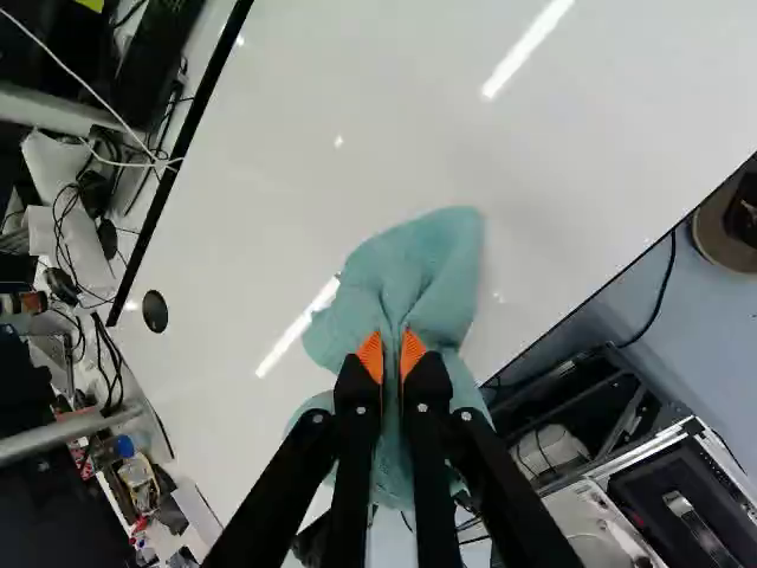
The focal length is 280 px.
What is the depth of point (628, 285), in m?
0.869
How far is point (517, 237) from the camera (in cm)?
28.7
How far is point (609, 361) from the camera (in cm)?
79.7
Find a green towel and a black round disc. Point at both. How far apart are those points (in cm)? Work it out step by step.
Green towel: pixel (411, 277), depth ≈ 19.9 cm
Black round disc: pixel (154, 304), depth ≈ 56.2 cm
Difference across the image ≈ 48.6 cm
Depth difference = 56.2 − 19.9 = 36.3 cm
Straight-line distance = √(difference across the image² + depth difference²) = √(48.6² + 36.3²) = 60.7 cm
